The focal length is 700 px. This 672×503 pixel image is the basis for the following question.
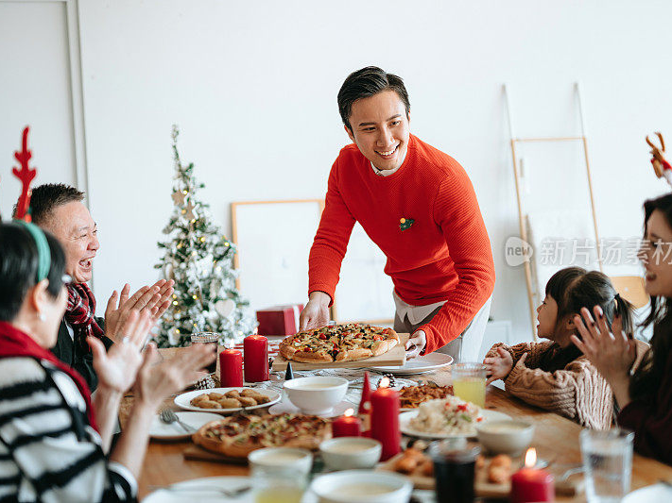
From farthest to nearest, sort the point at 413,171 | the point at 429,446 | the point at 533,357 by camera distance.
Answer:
the point at 413,171 → the point at 533,357 → the point at 429,446

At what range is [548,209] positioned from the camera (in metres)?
4.91

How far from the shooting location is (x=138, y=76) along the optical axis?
449 centimetres

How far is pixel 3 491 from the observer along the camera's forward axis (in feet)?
3.74

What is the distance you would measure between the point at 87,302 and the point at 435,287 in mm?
1319

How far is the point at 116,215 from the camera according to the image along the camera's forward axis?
446 cm

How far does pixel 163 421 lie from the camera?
1682 mm

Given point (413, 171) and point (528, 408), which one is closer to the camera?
point (528, 408)

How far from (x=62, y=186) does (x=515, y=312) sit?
3373 mm

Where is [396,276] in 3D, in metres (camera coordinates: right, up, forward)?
(0.25, -0.10, 2.93)

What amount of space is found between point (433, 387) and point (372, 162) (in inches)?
42.9

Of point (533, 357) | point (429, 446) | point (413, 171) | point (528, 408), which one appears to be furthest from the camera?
point (413, 171)

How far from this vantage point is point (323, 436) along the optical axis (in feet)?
4.69

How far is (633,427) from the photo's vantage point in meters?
1.47

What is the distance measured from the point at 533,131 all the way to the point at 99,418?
4.20 m

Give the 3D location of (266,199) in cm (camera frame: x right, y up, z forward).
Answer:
(-47, 35, 466)

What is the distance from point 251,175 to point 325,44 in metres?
1.01

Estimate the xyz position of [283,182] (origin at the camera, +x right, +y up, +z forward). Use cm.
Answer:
(-35, 46, 468)

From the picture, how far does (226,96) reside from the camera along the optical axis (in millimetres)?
4618

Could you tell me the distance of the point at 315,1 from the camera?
185 inches

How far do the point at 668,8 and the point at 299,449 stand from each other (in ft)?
16.4

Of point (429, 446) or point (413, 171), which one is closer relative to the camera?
point (429, 446)
